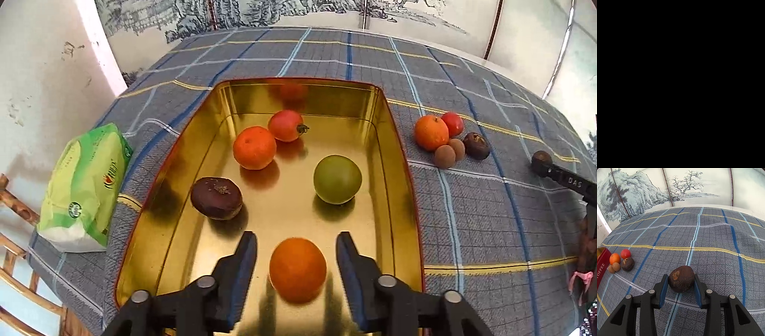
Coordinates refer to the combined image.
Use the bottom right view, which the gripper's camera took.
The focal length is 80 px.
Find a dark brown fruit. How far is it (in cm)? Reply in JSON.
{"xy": [681, 280], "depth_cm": 9.8}
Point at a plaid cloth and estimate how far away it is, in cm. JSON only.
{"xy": [718, 266], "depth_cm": 13.1}
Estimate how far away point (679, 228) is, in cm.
24.2
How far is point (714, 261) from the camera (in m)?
0.140
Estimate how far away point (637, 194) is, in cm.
48.4
